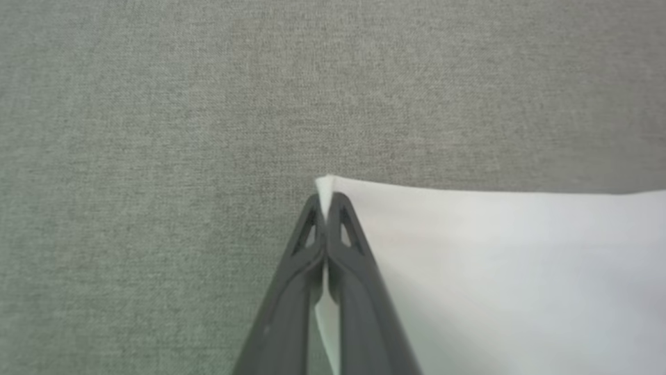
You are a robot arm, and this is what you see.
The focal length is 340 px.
Prompt: What depth does the camera see the white sleeve at (x=537, y=291) at, in centimetres? Answer in JSON.
Response: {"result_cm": 12.1}

Prompt: What depth does the camera see the spot at pixel (x=633, y=22) at, in centimetres? Answer in JSON.
Response: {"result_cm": 16.2}

Prompt: What depth does the camera see the spot at pixel (x=78, y=177) at, in centimetres? Answer in JSON.
Response: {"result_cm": 12.3}

Prompt: What depth does the camera see the spot at pixel (x=154, y=340) at, in centimetres? Answer in JSON.
Response: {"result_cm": 10.7}

Prompt: What depth does the camera see the spot at pixel (x=541, y=168) at, in centimetres? Answer in JSON.
Response: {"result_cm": 13.1}

Prompt: What depth does the camera see the spot at pixel (x=92, y=336) at, in centimetres? Answer in JSON.
Response: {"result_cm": 10.6}

Prompt: For the log: distance between the white sleeve at (x=537, y=291) and the spot at pixel (x=78, y=177), in centimetres? Answer in JSON.
Response: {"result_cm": 17.4}

